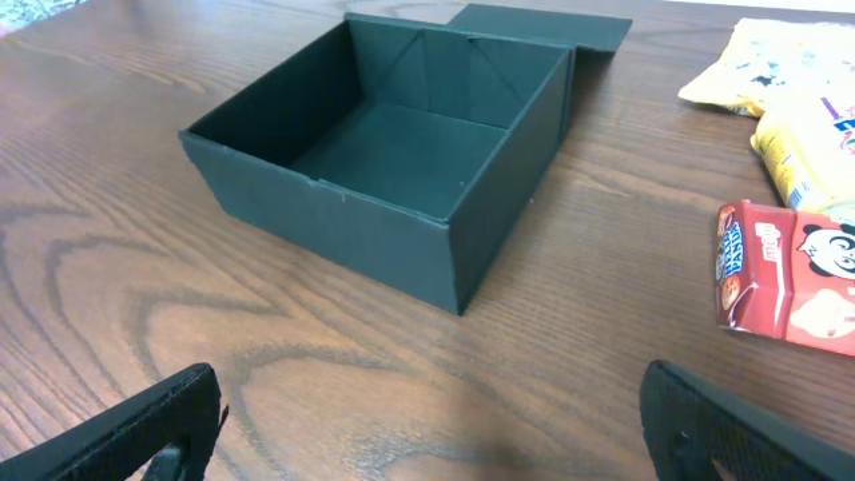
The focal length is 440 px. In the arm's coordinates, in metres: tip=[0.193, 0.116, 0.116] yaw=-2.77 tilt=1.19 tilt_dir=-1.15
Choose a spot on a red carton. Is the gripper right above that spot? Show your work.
Red carton: pixel (784, 253)
Going straight down, the gripper lands: below the picture
Gap right in the picture ≈ 0.162 m
Gap up in the picture ≈ 0.097 m
Picture right, in the arm's axes = (cos(yaw), sin(yaw)) = (cos(-2.77), sin(-2.77)) = (-0.932, -0.363)
Picture up, in the arm's axes = (-sin(yaw), cos(yaw)) = (0.363, -0.932)
Move = gap right × picture right + gap up × picture up = 0.162 × (-0.932, -0.363) + 0.097 × (0.363, -0.932) = (-0.116, -0.149) m
Target = tip + move = (0.193, 0.116) + (-0.116, -0.149) = (0.077, -0.033) m
Length of the move = √((-0.116)² + (-0.149)²) = 0.189 m
Lined up (within 0.02 m)? 0.189 ≥ 0.02, so no
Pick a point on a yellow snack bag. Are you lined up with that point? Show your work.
Yellow snack bag: pixel (784, 59)
Going straight down, the gripper lands: below the picture
Gap right in the picture ≈ 0.273 m
Gap up in the picture ≈ 0.298 m
Picture right, in the arm's axes = (cos(yaw), sin(yaw)) = (cos(-2.77), sin(-2.77)) = (-0.932, -0.363)
Picture up, in the arm's axes = (-sin(yaw), cos(yaw)) = (0.363, -0.932)
Move = gap right × picture right + gap up × picture up = 0.273 × (-0.932, -0.363) + 0.298 × (0.363, -0.932) = (-0.146, -0.377) m
Target = tip + move = (0.193, 0.116) + (-0.146, -0.377) = (0.047, -0.261) m
Length of the move = √((-0.146)² + (-0.377)²) = 0.404 m
Lined up (within 0.02 m)? 0.404 ≥ 0.02, so no
